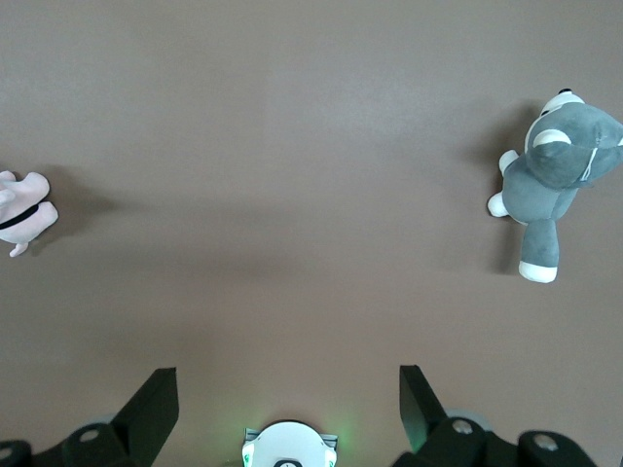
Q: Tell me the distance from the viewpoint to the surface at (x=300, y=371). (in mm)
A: Maybe 719 mm.
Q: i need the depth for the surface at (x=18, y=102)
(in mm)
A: Close to 610 mm.
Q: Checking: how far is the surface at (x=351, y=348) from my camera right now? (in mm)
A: The camera is 708 mm from the surface at (x=351, y=348).
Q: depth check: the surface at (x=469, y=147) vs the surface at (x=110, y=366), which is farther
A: The more distant is the surface at (x=110, y=366).
